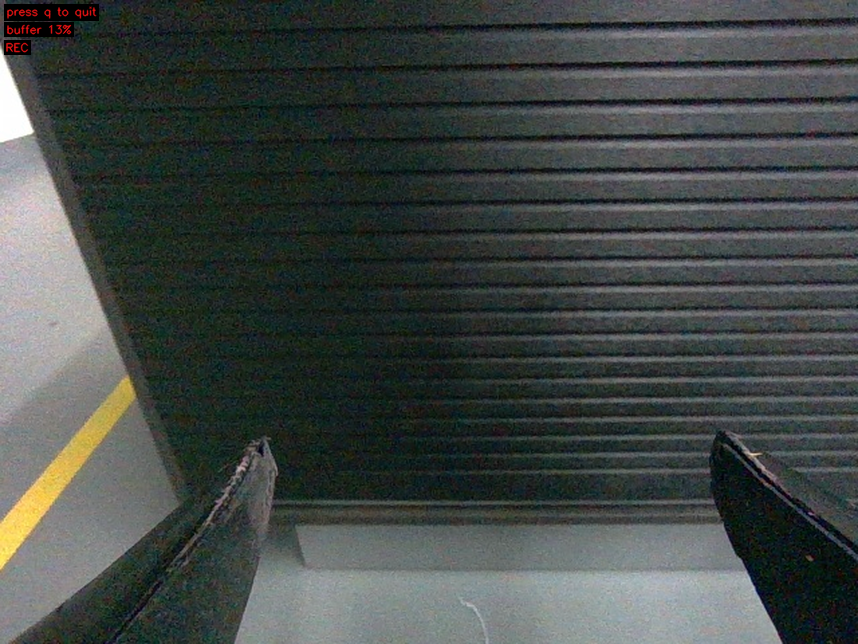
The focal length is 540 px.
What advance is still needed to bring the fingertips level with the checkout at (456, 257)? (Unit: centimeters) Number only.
31.2
